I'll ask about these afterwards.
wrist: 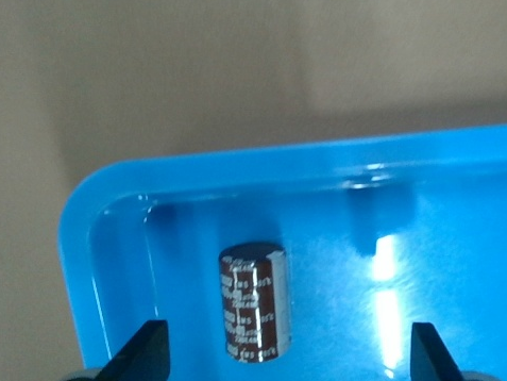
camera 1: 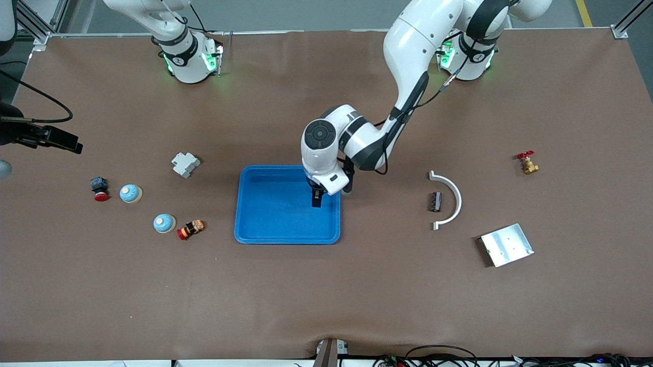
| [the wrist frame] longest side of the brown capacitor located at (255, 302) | 0.05 meters |
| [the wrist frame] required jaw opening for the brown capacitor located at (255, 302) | 0.03 meters |
